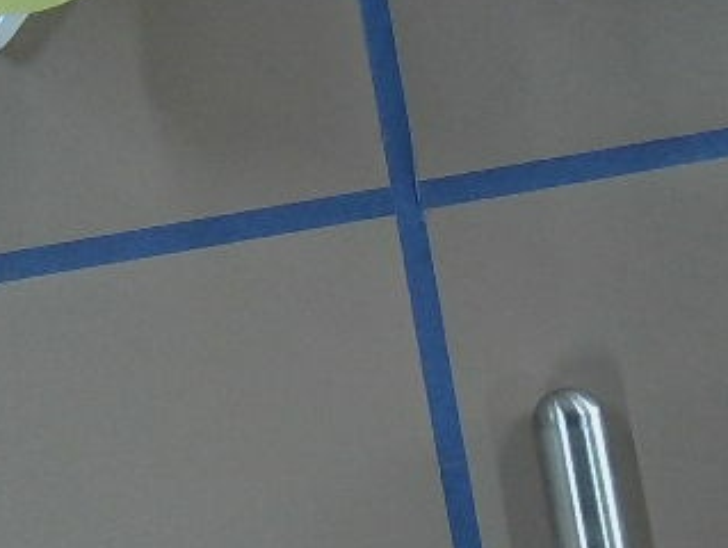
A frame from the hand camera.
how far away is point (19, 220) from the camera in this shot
0.362 m.
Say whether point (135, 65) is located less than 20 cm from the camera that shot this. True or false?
False.
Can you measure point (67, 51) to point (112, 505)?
0.154 m.
